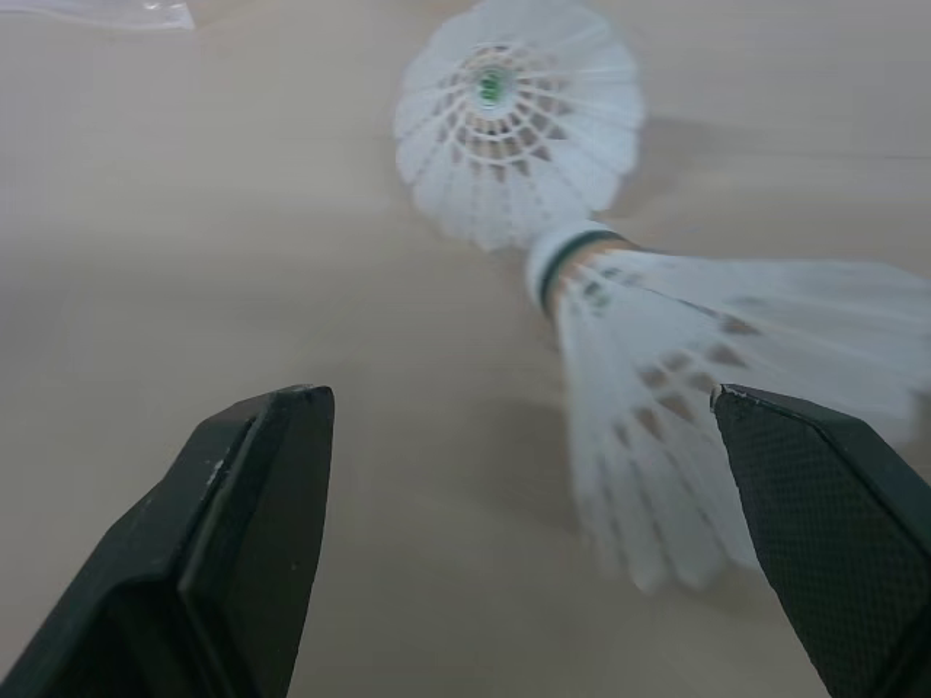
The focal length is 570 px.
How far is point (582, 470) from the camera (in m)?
0.113
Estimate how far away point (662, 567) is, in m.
0.096
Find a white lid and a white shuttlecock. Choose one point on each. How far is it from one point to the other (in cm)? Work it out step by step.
White lid: at (550, 243), depth ~ 14.2 cm
White shuttlecock: at (518, 117), depth ~ 17.3 cm
Offset in the image plane ~ 4.5 cm
Depth offset = 17.3 - 14.2 = 3.1 cm
Total distance = sqrt(offset in the image plane**2 + depth offset**2) = sqrt(4.5**2 + 3.1**2) = 5.5 cm
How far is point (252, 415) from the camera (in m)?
0.076
